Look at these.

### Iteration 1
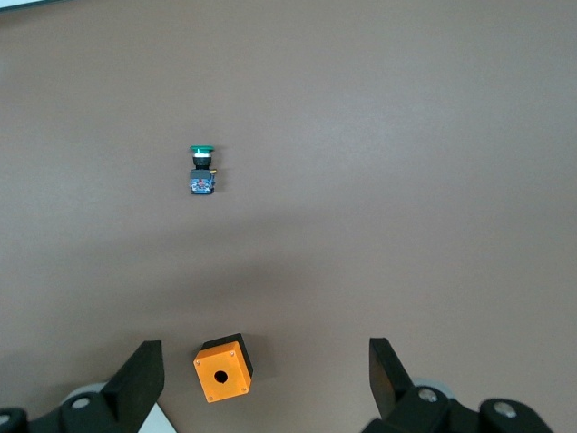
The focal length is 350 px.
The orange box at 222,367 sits 57 cm from the camera.
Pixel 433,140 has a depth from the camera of 57 cm.

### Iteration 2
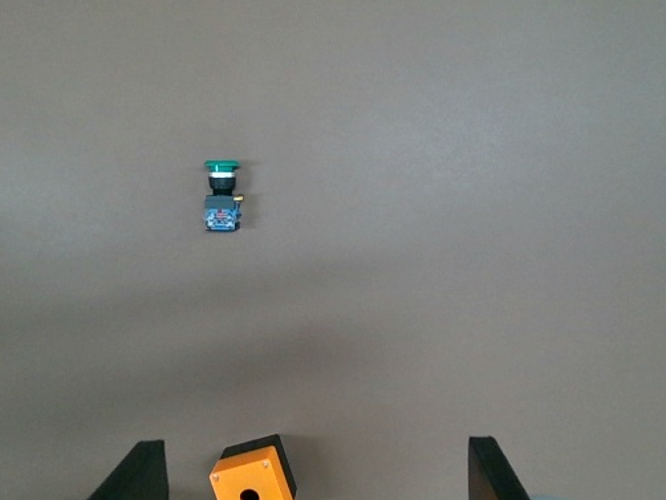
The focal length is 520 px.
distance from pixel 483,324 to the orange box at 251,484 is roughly 32 cm

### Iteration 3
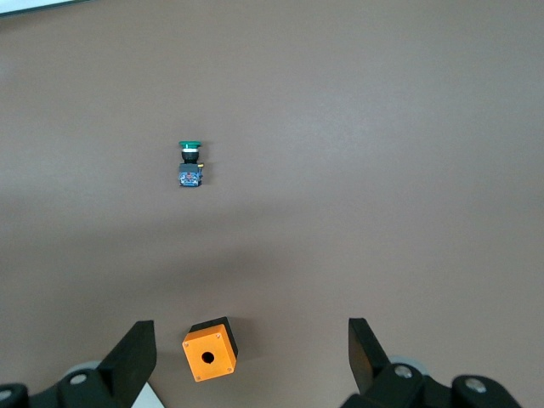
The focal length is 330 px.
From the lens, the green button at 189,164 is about 57 cm away.
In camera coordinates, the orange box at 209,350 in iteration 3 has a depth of 57 cm.
